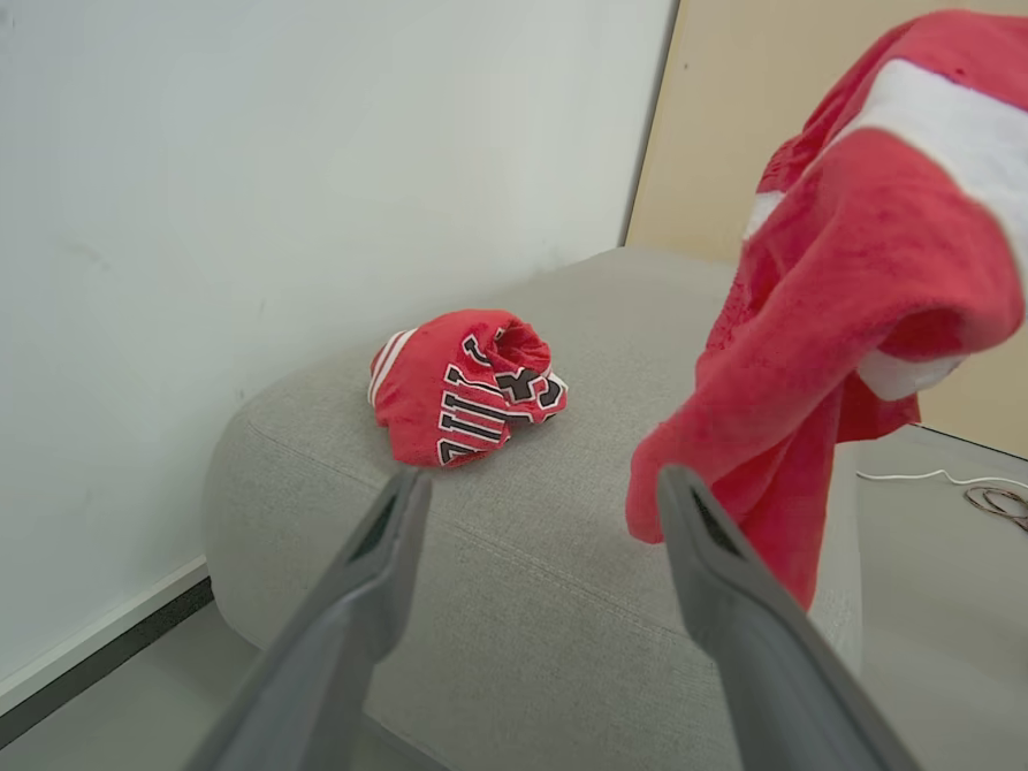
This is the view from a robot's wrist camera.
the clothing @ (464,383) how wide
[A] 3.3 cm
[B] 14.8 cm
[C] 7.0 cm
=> B
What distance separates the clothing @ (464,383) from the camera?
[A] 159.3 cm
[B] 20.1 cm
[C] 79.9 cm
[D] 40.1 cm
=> D
